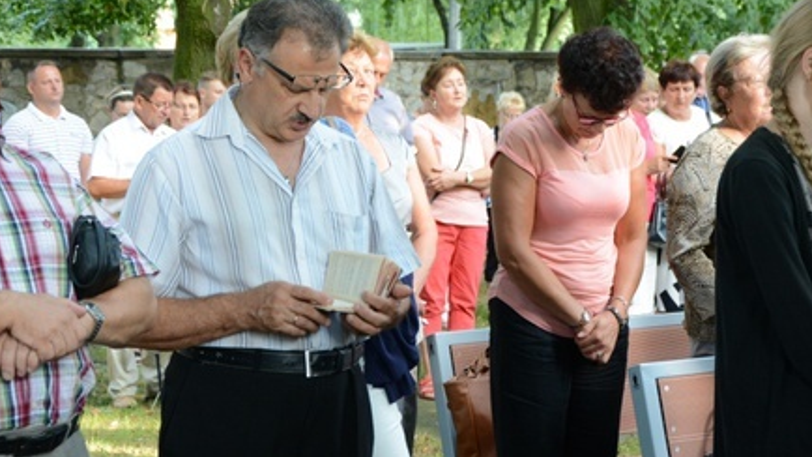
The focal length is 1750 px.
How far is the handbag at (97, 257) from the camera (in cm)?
373.2
